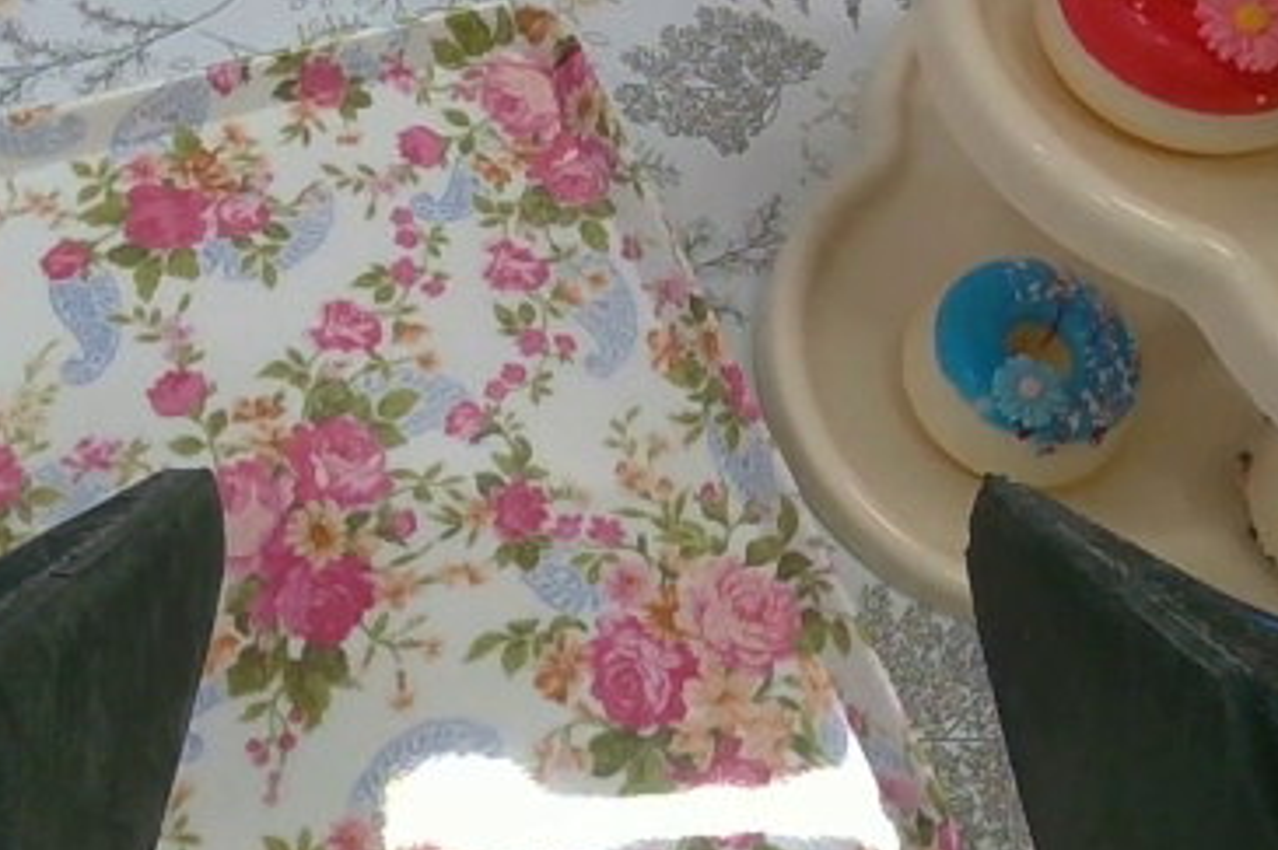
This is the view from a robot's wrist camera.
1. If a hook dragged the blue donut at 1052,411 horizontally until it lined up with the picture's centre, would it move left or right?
Left
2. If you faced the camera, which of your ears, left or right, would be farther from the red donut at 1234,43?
Right
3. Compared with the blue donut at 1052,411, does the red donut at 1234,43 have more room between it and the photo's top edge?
No
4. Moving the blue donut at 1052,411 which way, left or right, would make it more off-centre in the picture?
Right
